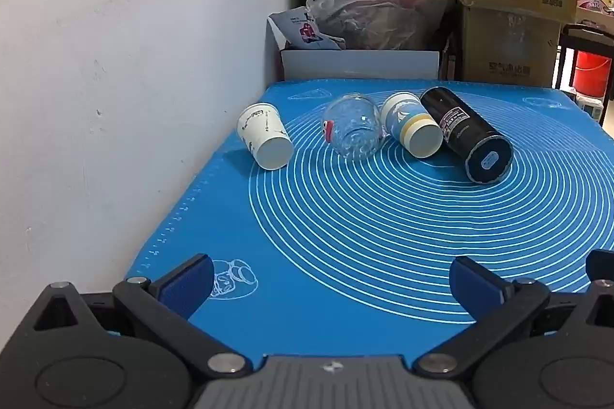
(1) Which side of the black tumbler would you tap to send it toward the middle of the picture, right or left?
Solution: right
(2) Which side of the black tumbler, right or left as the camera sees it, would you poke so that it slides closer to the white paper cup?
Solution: right
